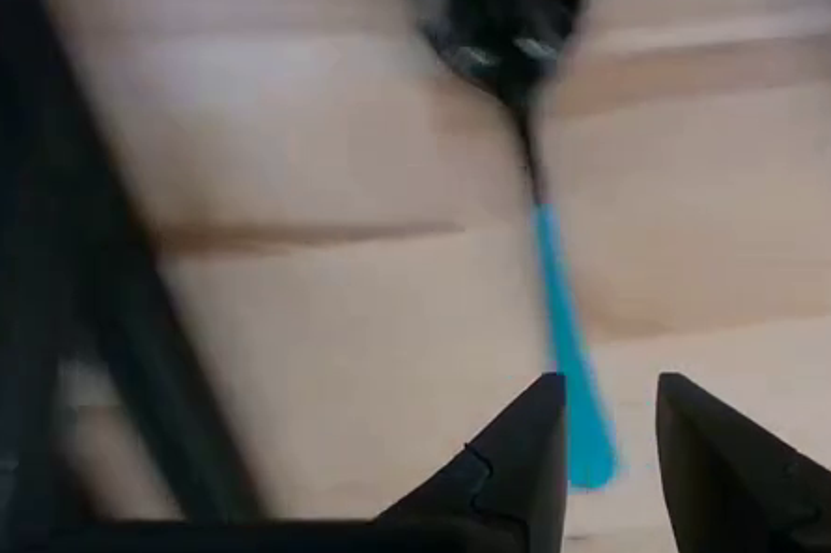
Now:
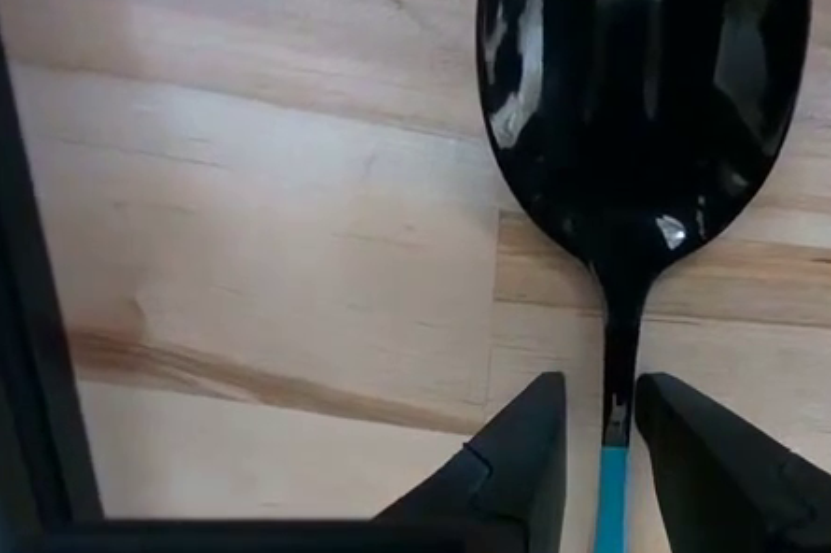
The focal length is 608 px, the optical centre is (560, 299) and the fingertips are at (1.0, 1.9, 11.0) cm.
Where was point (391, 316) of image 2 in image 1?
[377, 163]
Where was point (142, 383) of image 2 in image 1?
[215, 258]
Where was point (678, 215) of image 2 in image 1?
[539, 40]
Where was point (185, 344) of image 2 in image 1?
[246, 220]
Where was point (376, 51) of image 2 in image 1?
out of view
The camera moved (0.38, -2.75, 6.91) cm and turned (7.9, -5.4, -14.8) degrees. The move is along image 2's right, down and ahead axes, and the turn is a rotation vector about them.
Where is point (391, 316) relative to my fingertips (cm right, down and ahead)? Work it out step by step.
Match in image 1: (377, 163)
Lens distortion: small
Corrected for the turn = (377, 163) rotated by (-7.9, 5.4, 14.8) degrees = (469, 217)
Disparity in y = 217 − 316 = -99 px
Pixels from centre = 217 − 299 = -82 px
Depth = (focal length × move down − pixels from centre × move ahead) / disparity = (608 × (-2.75) − (-82) × 6.91) / (-99) = (-1672 − (-566.62)) / (-99) = -1105.38 / (-99) = 11.2 cm
Right of the camera = (x − centre x) × depth / focal length = (391 − 560) × 11.2 / 608 = -3.1 cm
Down from the camera = (y − centre y) × depth / focal length = (316 − 299) × 11.2 / 608 = 0.3 cm
Offset = (right, down, depth) − fingertips = (-3.1, 0.3, 11.2) − (1.0, 1.9, 11.0) = (-4.1, -1.6, 0.2) cm
If I closed now, would that point be between the fingertips? maybe
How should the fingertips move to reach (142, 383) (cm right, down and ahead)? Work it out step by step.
Match in image 1: (215, 258)
Lens distortion: small
Corrected for the turn = (215, 258) rotated by (-7.9, 5.4, 14.8) degrees = (299, 266)
Disparity in x = 299 − 142 = 157 px
Pixels from centre = 299 − 560 = -261 px
Depth = (focal length × move right − pixels from centre × move ahead) / disparity = (608 × 0.38 − (-261) × 6.91) / 157 = (231.04 − (-1803.51)) / 157 = 2034.55 / 157 = 13.0 cm
Right of the camera = (x − centre x) × depth / focal length = (142 − 560) × 13.0 / 608 = -8.9 cm
Down from the camera = (y − centre y) × depth / focal length = (383 − 299) × 13.0 / 608 = 1.8 cm
Offset = (right, down, depth) − fingertips = (-8.9, 1.8, 13.0) − (1.0, 1.9, 11.0) = (-9.9, -0.1, 2.0) cm
If I closed now, would that point be between the fingertips? no
